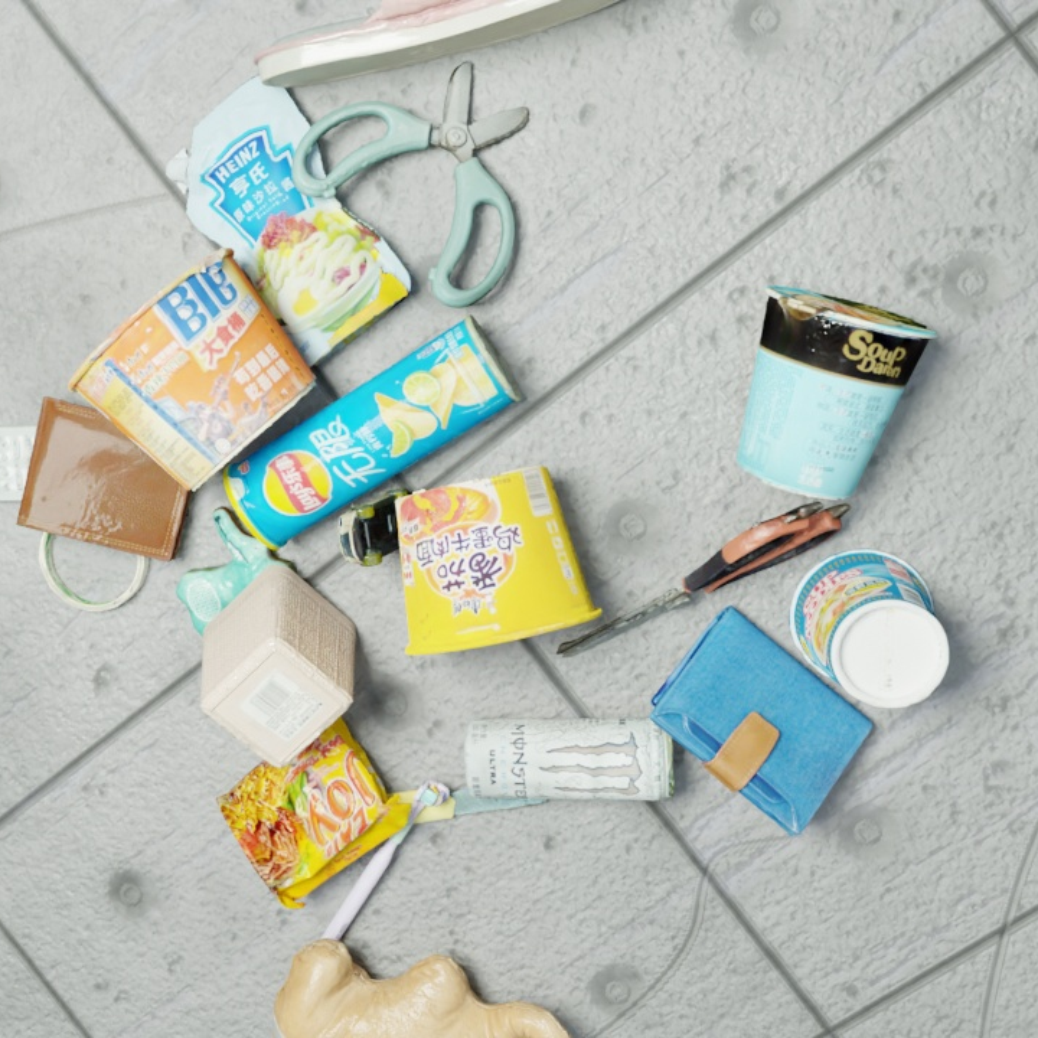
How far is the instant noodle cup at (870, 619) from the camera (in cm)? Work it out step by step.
Opposite edges: (792, 630), (946, 631)
Actual size ≈ 10.2 cm
Apparent size = √((946 - 792)² + (631 - 630)²) = 154 px
Focal length ≈ 1320 px
Distance from the camera = focal length × actual size / apparent size = 1320 × 10.2 / 154 = 87.4 cm
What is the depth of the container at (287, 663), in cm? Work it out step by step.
Opposite edges: (218, 724), (336, 607)
Actual size ≈ 11.9 cm
Apparent size = √((336 - 218)² + (724 - 607)²) = 166 px
Distance from the camera = focal length × actual size / apparent size = 1320 × 11.9 / 166 = 94.6 cm
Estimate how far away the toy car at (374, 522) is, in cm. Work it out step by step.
Opposite edges: (410, 492), (347, 559)
Actual size ≈ 6.5 cm
Apparent size = √((410 - 347)² + (559 - 492)²) = 92 px
Distance from the camera = focal length × actual size / apparent size = 1320 × 6.5 / 92 = 93.3 cm
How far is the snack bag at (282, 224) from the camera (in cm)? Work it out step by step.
Opposite edges: (208, 113), (365, 326)
Actual size ≈ 18.9 cm
Apparent size = √((365 - 208)² + (326 - 113)²) = 265 px
Distance from the camera = focal length × actual size / apparent size = 1320 × 18.9 / 265 = 94.1 cm
